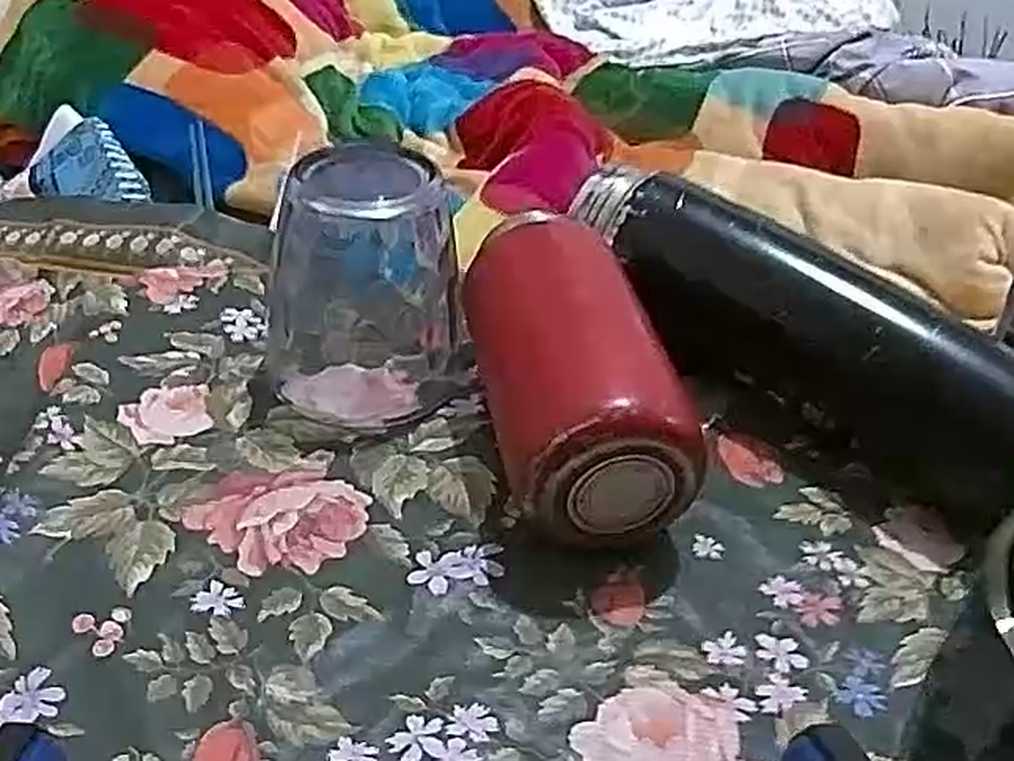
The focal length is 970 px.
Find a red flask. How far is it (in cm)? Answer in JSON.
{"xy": [584, 395], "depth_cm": 27.0}
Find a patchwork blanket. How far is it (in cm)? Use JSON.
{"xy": [235, 33], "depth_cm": 69.9}
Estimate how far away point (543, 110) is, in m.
0.694
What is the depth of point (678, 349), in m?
0.363
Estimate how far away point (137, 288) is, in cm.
40.5
